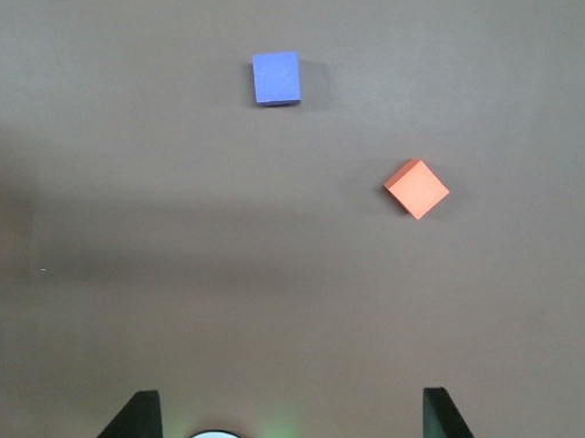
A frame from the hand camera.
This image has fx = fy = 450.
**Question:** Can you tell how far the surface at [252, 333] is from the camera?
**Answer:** 722 millimetres

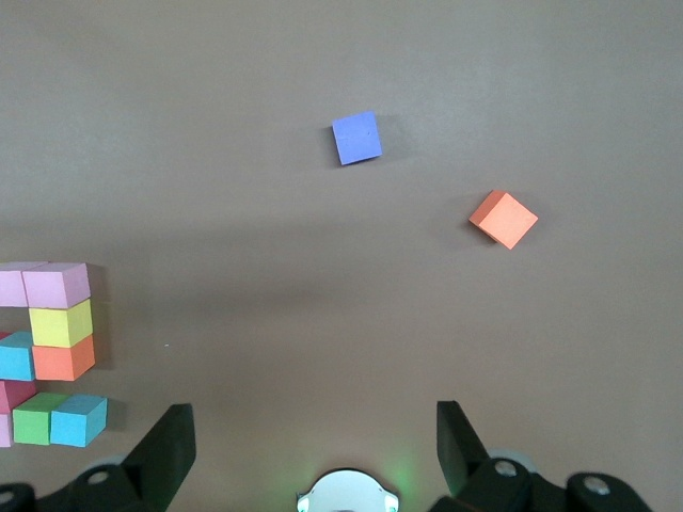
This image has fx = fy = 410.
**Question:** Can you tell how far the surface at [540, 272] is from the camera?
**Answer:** 660 millimetres

